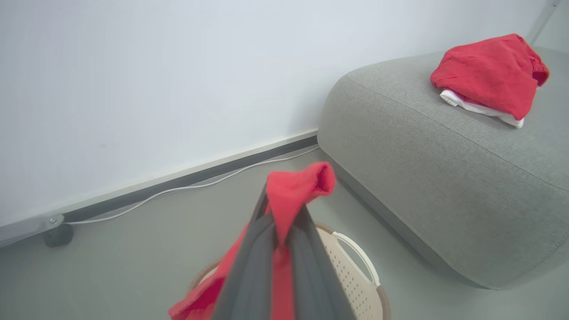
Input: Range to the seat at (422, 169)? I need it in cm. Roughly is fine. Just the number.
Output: 43
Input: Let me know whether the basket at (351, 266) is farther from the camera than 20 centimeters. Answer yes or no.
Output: yes
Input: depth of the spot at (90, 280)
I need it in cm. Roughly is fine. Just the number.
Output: 51
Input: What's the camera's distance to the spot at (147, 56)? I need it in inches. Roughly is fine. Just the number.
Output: 19
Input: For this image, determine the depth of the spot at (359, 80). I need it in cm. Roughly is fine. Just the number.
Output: 55
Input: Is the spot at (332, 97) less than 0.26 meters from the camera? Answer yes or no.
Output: no
